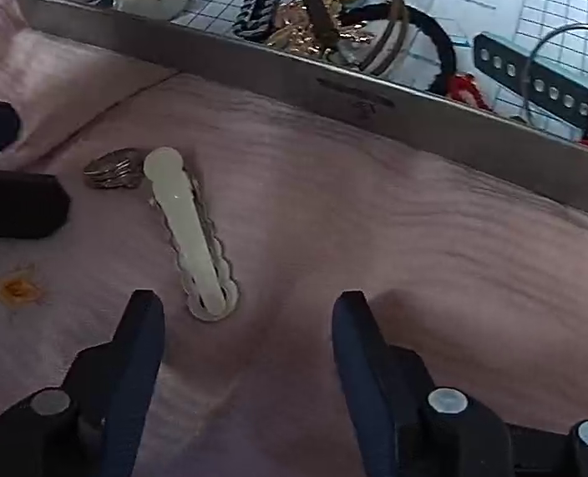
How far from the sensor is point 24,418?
6.9cm

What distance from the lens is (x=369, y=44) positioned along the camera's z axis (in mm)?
161

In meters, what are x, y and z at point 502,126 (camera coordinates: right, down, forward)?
(0.055, -0.028, 0.125)

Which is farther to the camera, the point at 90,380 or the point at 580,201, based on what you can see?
the point at 580,201

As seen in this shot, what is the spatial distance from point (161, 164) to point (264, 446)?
0.284ft

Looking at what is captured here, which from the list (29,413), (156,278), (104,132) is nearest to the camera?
(29,413)

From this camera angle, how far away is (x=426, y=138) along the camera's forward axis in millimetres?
145

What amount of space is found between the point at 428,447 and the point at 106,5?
0.746 feet

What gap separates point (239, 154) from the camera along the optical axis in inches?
6.22

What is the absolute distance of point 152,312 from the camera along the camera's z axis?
10.6 centimetres

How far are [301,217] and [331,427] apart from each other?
0.196 ft

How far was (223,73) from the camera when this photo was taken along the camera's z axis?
0.554 ft

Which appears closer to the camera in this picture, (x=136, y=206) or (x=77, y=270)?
(x=77, y=270)

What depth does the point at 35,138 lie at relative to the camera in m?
0.17

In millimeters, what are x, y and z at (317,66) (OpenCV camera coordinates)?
(7, -48, 140)

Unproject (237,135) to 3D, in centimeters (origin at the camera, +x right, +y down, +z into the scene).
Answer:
(-1.8, -3.3, 16.3)

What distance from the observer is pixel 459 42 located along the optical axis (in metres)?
0.17

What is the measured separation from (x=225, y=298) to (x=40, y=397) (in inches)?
2.43

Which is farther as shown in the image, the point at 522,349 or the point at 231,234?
the point at 231,234

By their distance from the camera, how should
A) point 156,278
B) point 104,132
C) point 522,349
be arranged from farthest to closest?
point 104,132 > point 156,278 > point 522,349

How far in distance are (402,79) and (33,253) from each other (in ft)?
0.42

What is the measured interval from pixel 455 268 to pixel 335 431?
0.170 ft

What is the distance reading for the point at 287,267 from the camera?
0.14m
